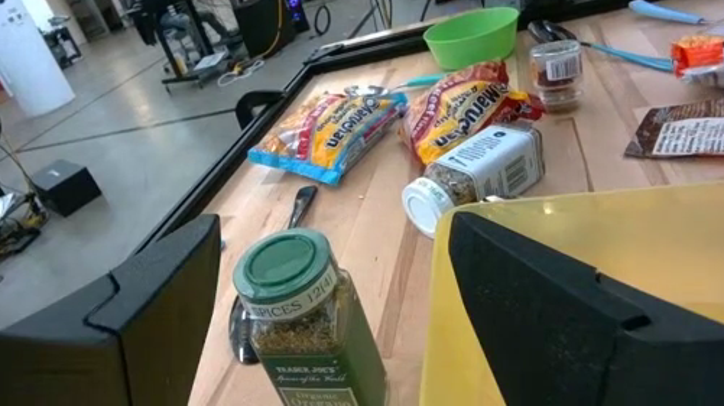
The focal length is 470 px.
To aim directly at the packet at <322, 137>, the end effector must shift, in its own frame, down.
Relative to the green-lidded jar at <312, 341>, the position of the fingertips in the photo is higher.
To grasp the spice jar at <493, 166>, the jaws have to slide right.
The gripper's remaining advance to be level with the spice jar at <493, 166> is 20.7 centimetres.
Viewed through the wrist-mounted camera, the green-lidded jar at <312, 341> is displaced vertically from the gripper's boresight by 9.1 centimetres down.
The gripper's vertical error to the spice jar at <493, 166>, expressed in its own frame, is 6.7 centimetres down.
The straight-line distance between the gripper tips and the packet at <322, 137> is 36.0 centimetres.
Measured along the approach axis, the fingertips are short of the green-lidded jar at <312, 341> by 6.5 centimetres.
